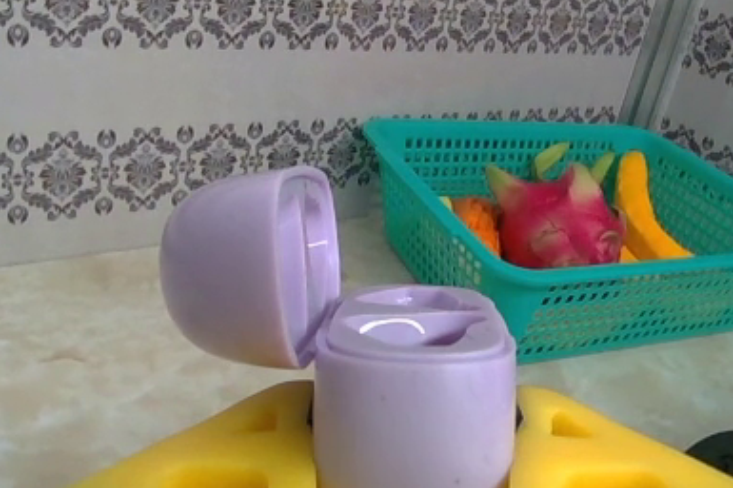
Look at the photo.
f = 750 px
If you kept only the pixel columns with index above width / 2, would the lid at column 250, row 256 still be visible?
Answer:
No.
If one sentence says the lid is not left of centre and another says the lid is not right of centre, which sentence is correct, the second or the first?
Answer:
The second.
If you resized a life-size image of the basket at column 440, row 151 to match the actual dimensions of the lid, would you be enlarging it?
Answer:
No.
